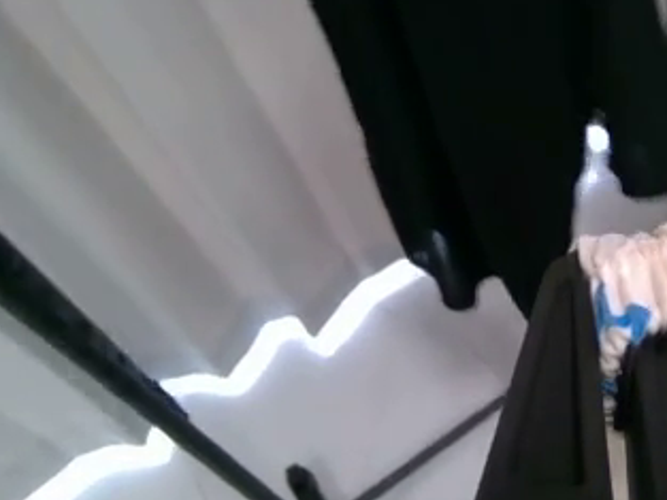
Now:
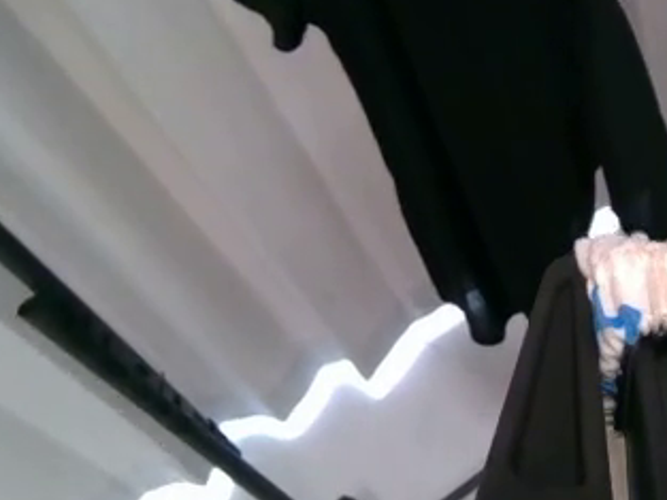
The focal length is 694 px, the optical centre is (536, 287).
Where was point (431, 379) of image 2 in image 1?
[382, 336]
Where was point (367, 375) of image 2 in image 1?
[314, 331]
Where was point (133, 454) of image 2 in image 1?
[67, 414]
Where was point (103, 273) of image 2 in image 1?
[33, 218]
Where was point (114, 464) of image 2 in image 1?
[44, 425]
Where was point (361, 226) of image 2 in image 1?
[318, 181]
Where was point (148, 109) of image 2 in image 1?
[87, 40]
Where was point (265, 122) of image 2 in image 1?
[218, 62]
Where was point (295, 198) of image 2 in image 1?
[248, 148]
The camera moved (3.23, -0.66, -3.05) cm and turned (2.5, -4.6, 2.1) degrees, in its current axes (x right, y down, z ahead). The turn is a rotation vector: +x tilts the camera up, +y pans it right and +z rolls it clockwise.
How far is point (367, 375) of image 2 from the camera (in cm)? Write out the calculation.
In image 1: (314, 331)
Lens distortion: small
Without the rotation = (314, 331) rotated by (-2.5, 4.6, -2.1) degrees = (376, 367)
Disparity in x = 376 - 367 = 9 px, too small to triangulate
Depth: about 134.4 cm
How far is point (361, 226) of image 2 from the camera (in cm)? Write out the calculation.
In image 1: (318, 181)
Lens distortion: small
Without the rotation = (318, 181) rotated by (-2.5, 4.6, -2.1) degrees = (376, 221)
Disparity in x = 376 - 361 = 15 px
Pixels from centre = 376 - 536 = -160 px
Depth = (focal length * move right - pixels from centre * move ahead) / disparity = (694 * 3.23 - (-160) * (-3.05)) / 15 = (2241.62 - 488) / 15 = 1753.62 / 15 = 116.9 cm
